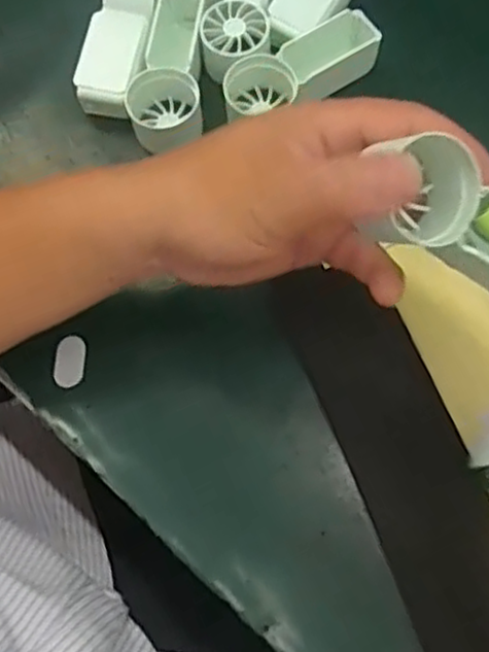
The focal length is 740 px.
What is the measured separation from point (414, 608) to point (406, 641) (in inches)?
2.36

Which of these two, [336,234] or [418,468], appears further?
[418,468]

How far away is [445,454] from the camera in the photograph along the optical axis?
1.331ft

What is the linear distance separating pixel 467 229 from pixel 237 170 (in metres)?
0.087

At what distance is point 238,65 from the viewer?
396mm

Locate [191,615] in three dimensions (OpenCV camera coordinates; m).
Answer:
(-0.033, 0.182, 0.492)

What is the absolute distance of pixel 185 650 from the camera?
0.478 m

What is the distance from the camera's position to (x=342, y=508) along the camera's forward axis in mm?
367

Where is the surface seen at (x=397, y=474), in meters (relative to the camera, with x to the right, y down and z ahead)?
(0.083, 0.079, 0.411)

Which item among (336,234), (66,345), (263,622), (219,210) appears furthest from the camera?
(66,345)

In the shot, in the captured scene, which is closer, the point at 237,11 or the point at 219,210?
the point at 219,210

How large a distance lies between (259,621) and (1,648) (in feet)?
0.366

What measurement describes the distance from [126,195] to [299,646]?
216 mm

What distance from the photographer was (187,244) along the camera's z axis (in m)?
0.283

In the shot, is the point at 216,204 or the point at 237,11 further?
the point at 237,11

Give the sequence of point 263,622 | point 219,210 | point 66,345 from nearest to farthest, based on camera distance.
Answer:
point 219,210, point 263,622, point 66,345

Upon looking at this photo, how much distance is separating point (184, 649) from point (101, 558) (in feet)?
0.245

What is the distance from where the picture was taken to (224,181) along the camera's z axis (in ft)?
0.898

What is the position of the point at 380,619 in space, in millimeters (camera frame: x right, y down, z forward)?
(62, 132, 353)

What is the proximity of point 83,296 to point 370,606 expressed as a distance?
0.631ft

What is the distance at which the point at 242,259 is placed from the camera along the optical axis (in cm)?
28.0

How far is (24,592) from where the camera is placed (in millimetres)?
368

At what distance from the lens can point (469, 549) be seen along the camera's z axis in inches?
15.72
